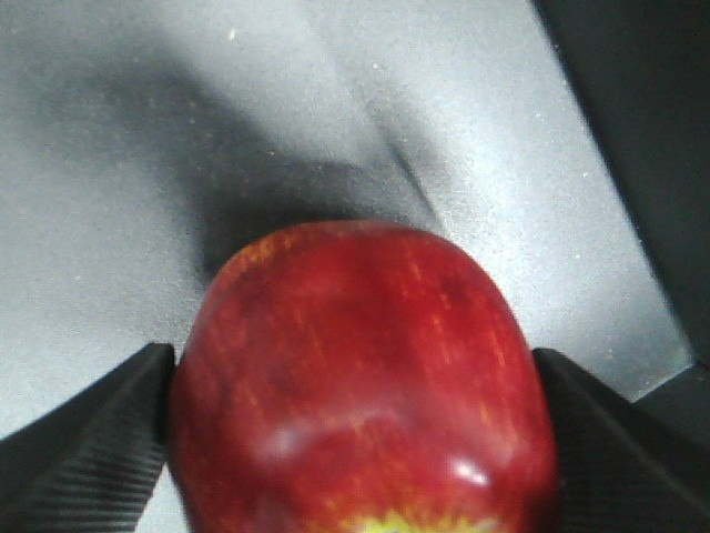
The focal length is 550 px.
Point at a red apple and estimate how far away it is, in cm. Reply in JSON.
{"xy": [358, 391], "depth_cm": 8.2}
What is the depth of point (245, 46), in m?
0.126
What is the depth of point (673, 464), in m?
0.075
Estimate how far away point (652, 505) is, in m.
0.074
